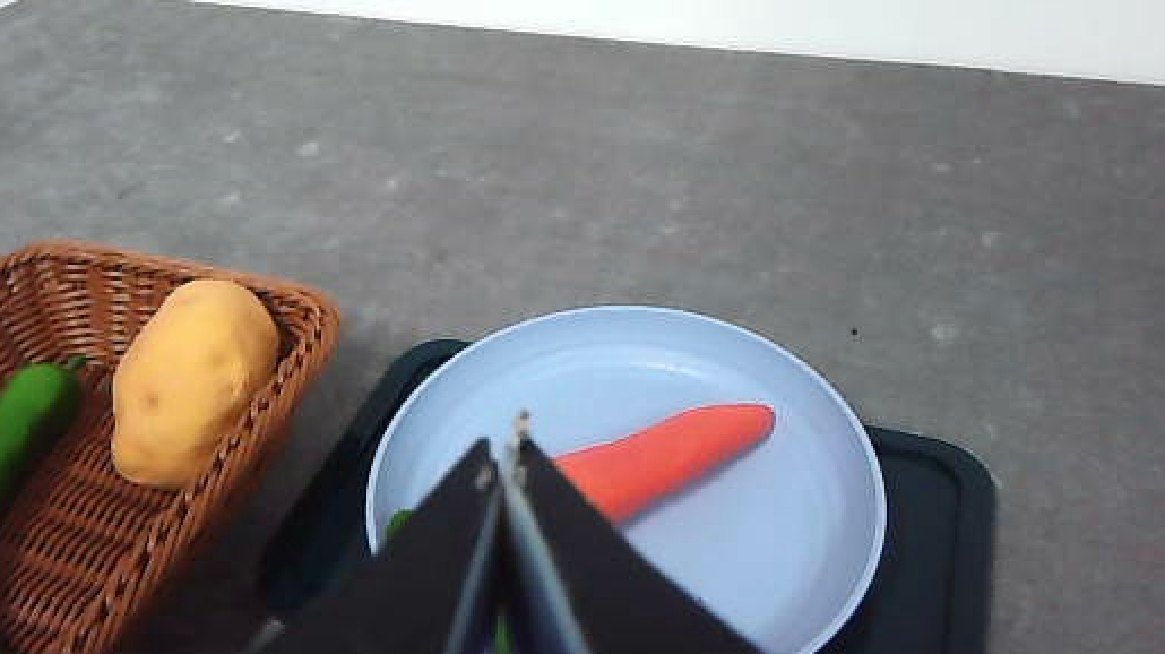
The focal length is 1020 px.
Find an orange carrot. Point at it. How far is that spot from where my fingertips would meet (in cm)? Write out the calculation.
Where the fingertips would meet: pixel (510, 513), depth ≈ 12.3 cm
Orange carrot: pixel (627, 474), depth ≈ 39.8 cm
Forward = object depth - fingertip depth = 39.8 - 12.3 = 27.5 cm
Right of the fingertips ≈ 4.8 cm
Down from the fingertips ≈ 5.1 cm
Distance = √(forward² + right² + down²) = √(27.5² + 4.8² + 5.1²) = 28.4 cm
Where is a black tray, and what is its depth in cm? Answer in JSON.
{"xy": [919, 616], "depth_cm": 37.1}
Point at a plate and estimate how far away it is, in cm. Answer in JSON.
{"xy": [772, 541], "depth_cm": 39.8}
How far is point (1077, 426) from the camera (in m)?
0.441
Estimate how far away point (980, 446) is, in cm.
43.7
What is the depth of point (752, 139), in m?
0.651
